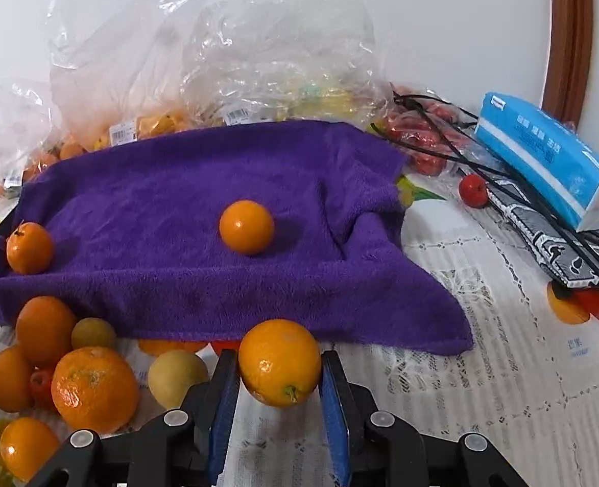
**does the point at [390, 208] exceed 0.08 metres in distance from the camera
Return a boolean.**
True

